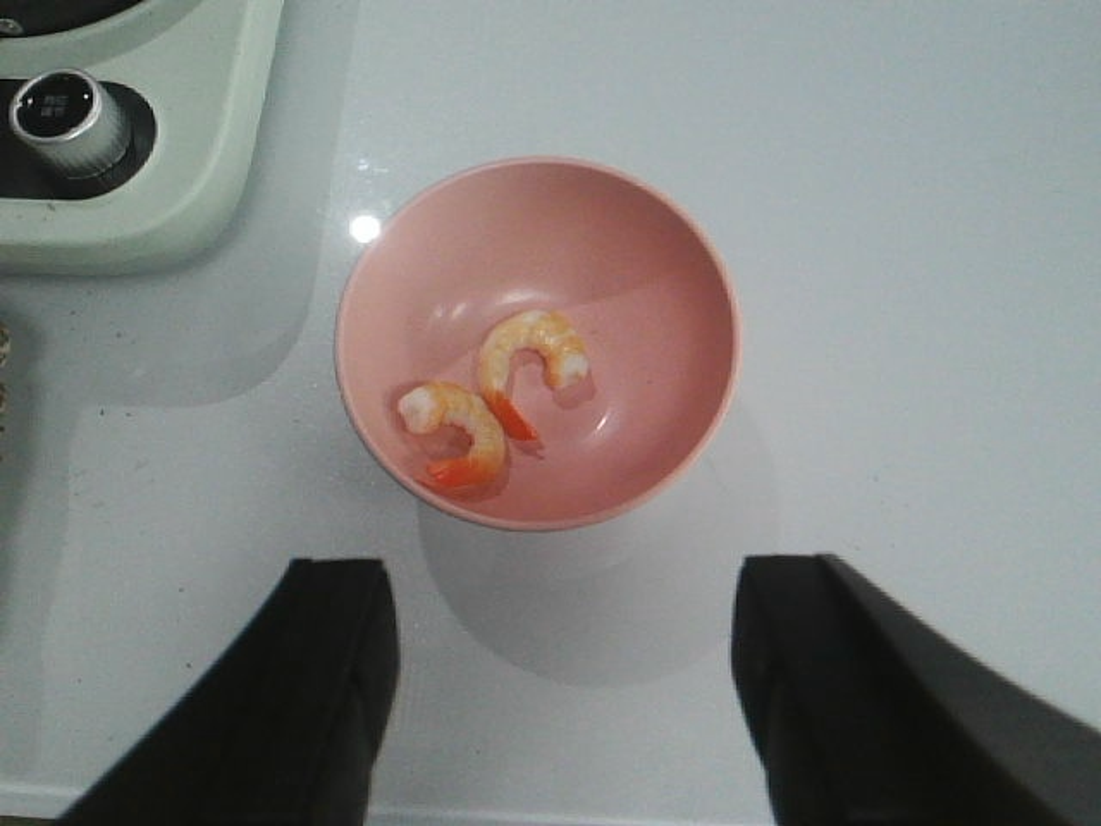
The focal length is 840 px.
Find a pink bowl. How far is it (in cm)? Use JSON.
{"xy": [525, 233], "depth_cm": 32.6}
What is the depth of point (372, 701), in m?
0.10
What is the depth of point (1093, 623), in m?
0.31
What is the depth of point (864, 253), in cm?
36.0
